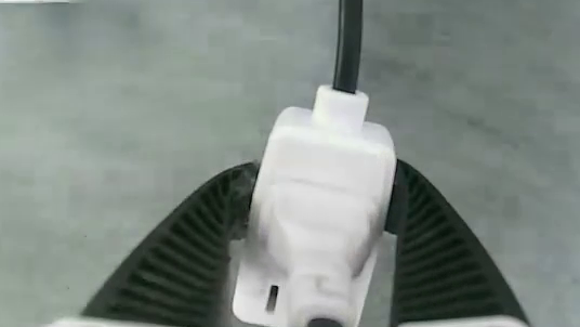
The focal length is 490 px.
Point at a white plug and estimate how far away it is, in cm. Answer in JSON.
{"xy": [325, 179], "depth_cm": 11.7}
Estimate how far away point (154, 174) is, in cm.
19.6
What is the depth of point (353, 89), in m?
0.13
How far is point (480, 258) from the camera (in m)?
0.10
